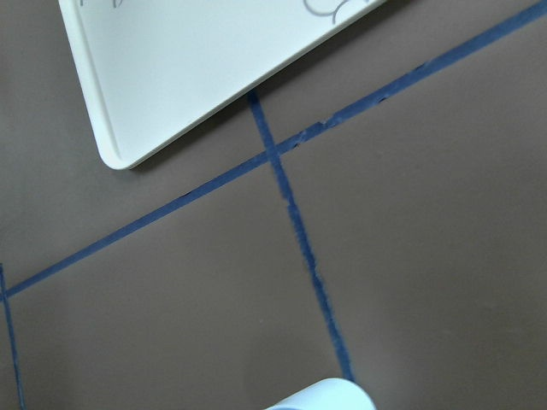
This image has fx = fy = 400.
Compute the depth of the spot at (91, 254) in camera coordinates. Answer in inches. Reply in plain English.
The range from the camera to the spot at (91, 254) is 16.7 inches.
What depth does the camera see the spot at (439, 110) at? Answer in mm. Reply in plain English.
The estimated depth of the spot at (439, 110) from the camera is 279 millimetres.
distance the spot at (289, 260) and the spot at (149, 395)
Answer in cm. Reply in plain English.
The real-world distance between the spot at (289, 260) and the spot at (149, 395) is approximately 19.6 centimetres.
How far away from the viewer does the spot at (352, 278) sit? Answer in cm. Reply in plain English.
The range from the camera to the spot at (352, 278) is 29.8 centimetres.
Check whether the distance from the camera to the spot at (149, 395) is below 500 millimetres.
yes
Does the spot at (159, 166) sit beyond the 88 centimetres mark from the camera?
no
